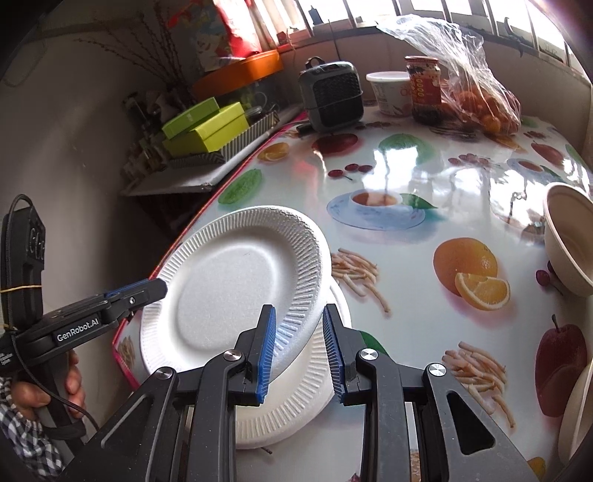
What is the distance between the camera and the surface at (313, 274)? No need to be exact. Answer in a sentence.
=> The surface at (313, 274) lies at roughly 5 inches from the camera.
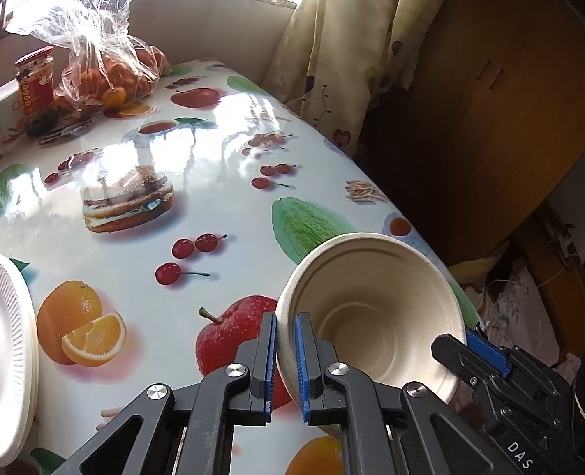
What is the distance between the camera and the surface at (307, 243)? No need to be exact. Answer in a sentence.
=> The surface at (307, 243) lies at roughly 9 inches from the camera.
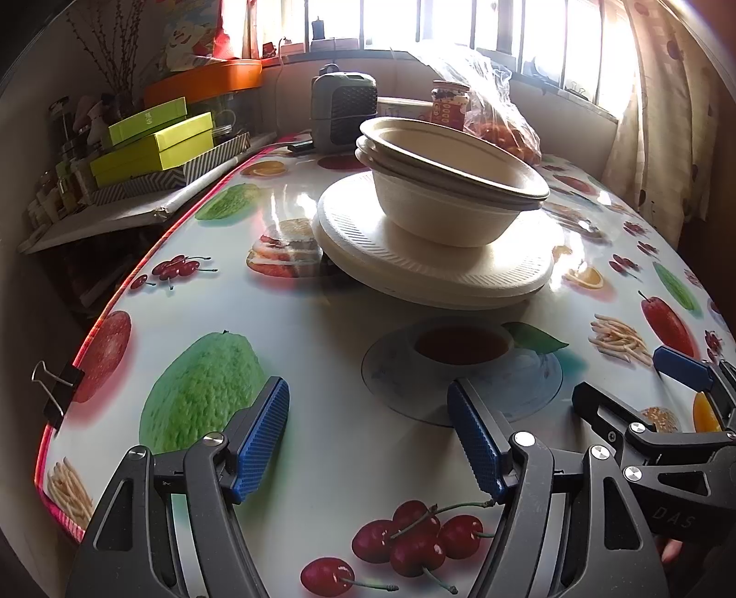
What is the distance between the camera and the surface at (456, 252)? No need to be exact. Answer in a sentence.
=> The surface at (456, 252) lies at roughly 7 inches from the camera.
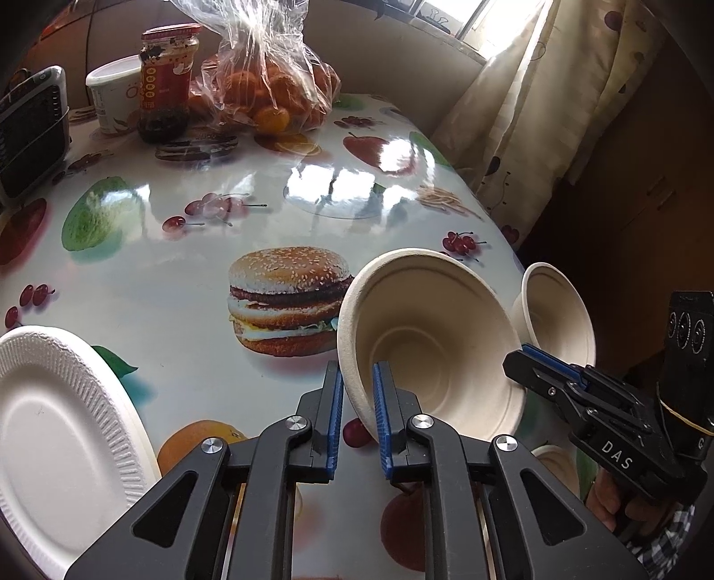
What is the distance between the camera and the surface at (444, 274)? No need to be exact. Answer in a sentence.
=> The surface at (444, 274) lies at roughly 7 inches from the camera.
